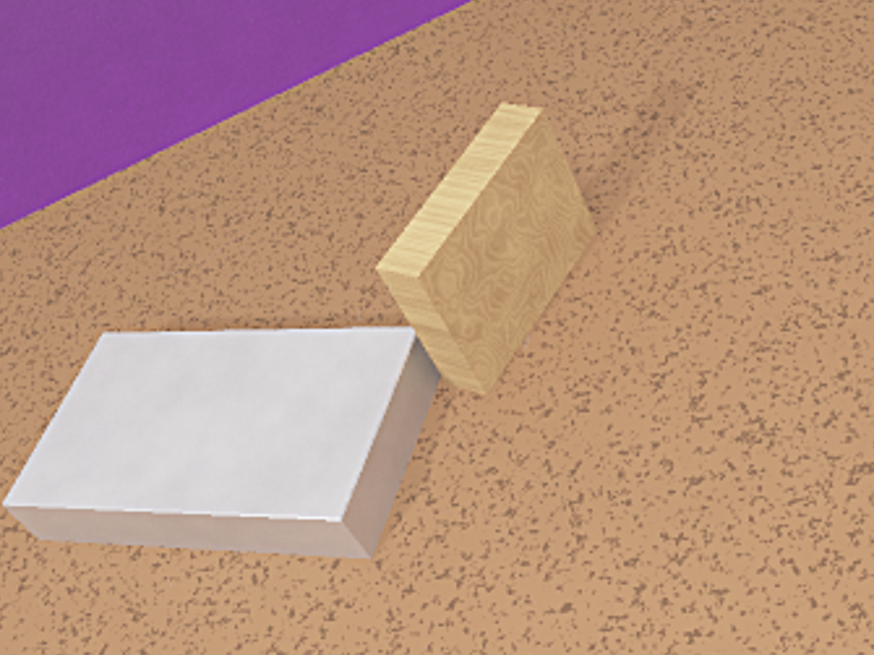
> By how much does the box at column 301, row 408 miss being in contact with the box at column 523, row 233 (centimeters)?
0.4 centimetres.
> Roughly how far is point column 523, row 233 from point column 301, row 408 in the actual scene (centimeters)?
12.7 centimetres.
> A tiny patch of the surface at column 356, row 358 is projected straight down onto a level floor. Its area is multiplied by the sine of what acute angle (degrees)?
90°.
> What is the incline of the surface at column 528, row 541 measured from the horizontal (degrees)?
0°.
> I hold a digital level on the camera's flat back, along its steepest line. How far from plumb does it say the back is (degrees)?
42°.
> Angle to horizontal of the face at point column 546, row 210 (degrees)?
90°.
